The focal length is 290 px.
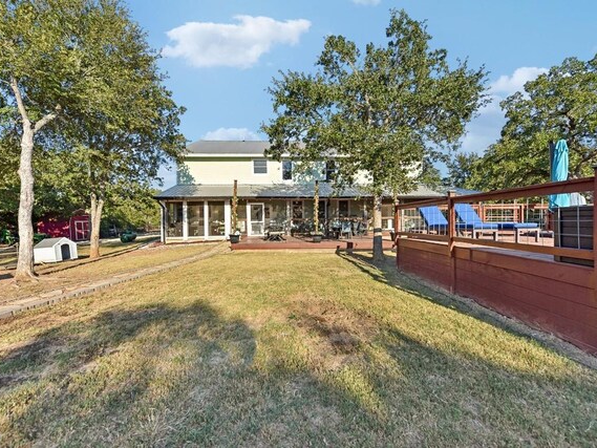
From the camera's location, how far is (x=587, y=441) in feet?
5.98

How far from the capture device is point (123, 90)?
28.1 ft

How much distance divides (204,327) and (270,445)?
7.56ft

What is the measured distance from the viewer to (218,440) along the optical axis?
1.96 metres

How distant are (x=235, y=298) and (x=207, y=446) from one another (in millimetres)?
3427

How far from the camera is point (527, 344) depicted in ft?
10.3

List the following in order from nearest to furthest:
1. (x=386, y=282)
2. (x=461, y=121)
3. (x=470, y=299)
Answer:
(x=470, y=299)
(x=386, y=282)
(x=461, y=121)

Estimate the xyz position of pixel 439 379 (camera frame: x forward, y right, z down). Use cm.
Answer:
(257, 124, 136)

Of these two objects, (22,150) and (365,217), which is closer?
(22,150)

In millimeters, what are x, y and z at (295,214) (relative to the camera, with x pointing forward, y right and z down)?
(18303, -176, -580)

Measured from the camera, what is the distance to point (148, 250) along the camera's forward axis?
47.4ft

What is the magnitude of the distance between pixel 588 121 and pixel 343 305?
19259 mm

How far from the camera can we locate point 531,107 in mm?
16728

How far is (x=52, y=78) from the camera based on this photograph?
22.4 ft

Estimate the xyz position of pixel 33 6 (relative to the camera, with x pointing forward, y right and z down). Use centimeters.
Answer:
(695, -615, -504)

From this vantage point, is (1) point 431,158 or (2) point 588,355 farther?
(1) point 431,158

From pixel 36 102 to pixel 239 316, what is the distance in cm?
855

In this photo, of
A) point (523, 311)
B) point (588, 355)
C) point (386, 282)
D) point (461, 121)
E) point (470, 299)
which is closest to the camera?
point (588, 355)

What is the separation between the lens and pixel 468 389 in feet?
7.85

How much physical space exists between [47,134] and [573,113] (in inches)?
981

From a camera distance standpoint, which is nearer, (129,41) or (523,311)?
(523,311)

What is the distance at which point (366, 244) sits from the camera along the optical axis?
43.7 feet

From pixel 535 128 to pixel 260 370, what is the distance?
21.0 m
